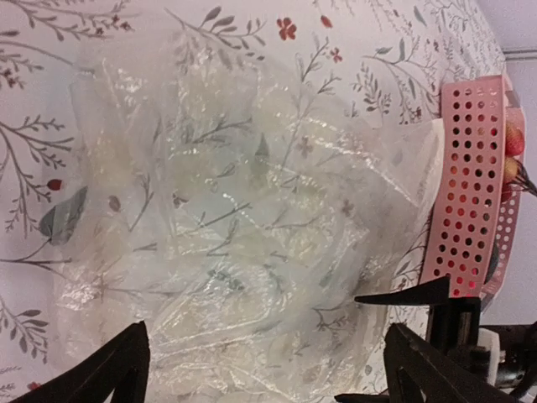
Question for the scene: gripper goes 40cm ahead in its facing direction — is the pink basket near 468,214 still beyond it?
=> Nope.
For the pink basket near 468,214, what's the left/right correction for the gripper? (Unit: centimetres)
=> Right: 21.6cm.
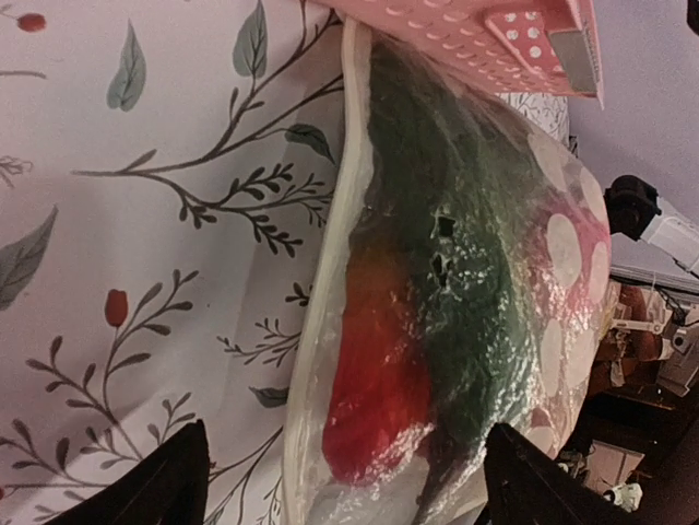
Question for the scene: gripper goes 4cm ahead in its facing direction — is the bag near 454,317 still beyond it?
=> Nope.
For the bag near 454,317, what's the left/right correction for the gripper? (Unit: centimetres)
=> Right: 3.2cm.
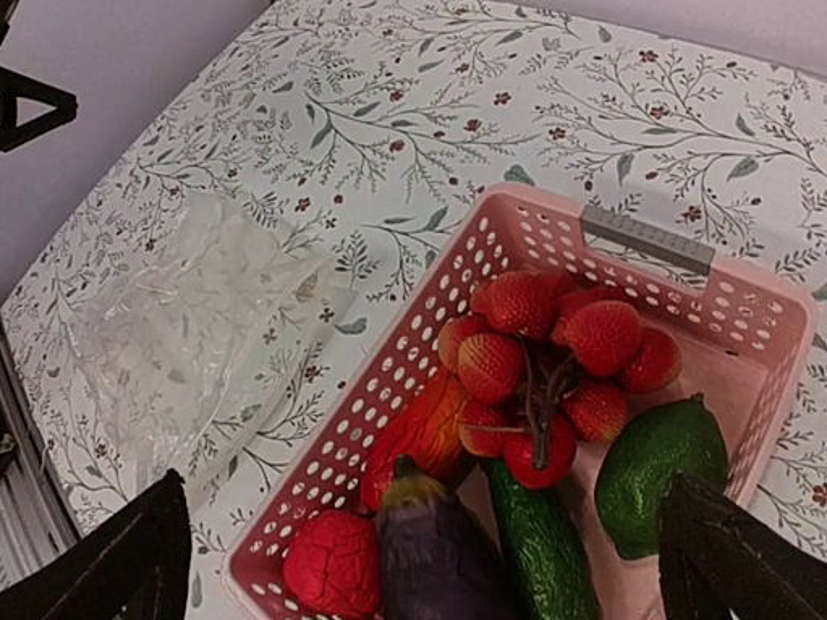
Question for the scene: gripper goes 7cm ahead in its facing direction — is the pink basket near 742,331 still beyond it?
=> Yep.
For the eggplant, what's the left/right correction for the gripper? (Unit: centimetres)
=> Right: 1.2cm.
